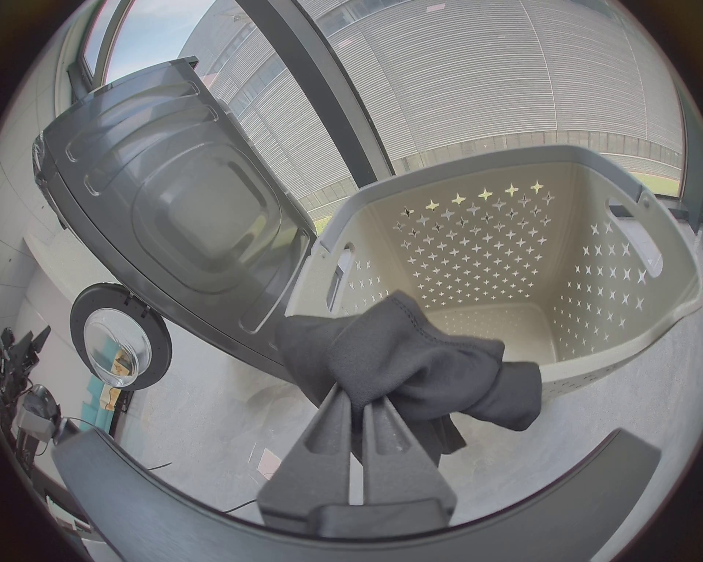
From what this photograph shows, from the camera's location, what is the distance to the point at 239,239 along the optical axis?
344 mm

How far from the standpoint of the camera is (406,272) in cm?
37.8

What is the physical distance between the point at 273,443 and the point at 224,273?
0.49m

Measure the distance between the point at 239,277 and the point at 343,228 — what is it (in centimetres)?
23.2

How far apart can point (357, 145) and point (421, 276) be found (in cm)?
36.3

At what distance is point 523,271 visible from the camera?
0.29 m

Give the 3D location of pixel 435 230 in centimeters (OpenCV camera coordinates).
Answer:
(13.8, -8.4, 29.3)

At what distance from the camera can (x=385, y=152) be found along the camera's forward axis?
0.52 metres

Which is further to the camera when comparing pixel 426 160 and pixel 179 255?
pixel 426 160

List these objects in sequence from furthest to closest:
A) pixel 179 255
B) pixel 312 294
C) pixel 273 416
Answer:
pixel 273 416 → pixel 179 255 → pixel 312 294

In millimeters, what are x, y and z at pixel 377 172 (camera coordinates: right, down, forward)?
(73, -305, 486)

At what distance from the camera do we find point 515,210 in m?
0.22

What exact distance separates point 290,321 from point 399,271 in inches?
10.79

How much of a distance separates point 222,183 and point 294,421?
61.2 centimetres

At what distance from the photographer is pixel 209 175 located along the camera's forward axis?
28.4 cm

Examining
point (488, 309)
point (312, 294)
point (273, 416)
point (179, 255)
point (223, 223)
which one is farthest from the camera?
point (273, 416)

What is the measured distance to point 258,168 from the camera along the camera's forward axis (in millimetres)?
381

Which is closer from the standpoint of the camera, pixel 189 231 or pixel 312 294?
pixel 312 294

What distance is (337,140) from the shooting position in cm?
42.4

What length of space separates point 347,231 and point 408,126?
0.45 meters

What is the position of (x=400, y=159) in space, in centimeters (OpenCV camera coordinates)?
(15.6, -38.6, 53.3)

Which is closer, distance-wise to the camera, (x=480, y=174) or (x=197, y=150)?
(x=480, y=174)

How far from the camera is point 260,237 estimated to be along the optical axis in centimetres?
38.7
